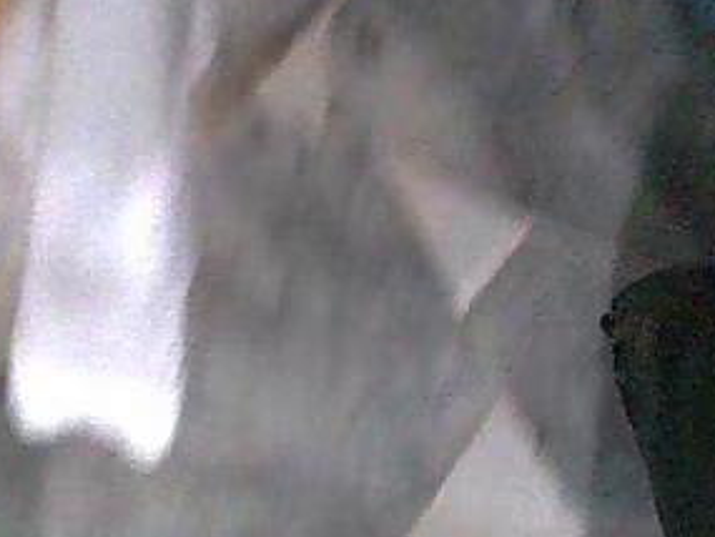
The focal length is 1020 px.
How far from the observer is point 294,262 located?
80.0 centimetres

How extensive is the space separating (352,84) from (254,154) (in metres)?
0.109

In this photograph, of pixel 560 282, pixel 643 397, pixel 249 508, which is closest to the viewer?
pixel 643 397

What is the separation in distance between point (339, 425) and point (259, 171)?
211 mm

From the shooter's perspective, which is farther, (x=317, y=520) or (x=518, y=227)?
(x=518, y=227)

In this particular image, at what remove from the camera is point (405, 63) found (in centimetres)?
88.4

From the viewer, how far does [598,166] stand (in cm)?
89.5

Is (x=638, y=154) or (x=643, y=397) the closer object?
(x=643, y=397)

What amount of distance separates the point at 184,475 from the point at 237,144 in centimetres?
27.0

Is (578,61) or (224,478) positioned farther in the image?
(578,61)

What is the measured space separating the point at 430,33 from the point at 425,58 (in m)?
0.025

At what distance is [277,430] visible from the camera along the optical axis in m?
0.751

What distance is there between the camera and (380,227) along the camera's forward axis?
0.828 metres

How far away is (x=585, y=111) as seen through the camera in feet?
2.985

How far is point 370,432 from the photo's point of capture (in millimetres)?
769

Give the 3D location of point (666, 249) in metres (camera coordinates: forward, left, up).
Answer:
(0.885, -0.251, 0.016)

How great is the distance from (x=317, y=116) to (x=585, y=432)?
0.326 metres

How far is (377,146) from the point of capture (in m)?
0.852

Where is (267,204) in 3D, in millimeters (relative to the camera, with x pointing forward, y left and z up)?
(811, 72, 50)

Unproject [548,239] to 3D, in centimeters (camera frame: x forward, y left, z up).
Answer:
(86.1, -15.3, 2.3)

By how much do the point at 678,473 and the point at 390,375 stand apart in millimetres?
695

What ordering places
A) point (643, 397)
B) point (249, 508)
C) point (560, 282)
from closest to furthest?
point (643, 397)
point (249, 508)
point (560, 282)

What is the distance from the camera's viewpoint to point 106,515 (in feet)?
2.288
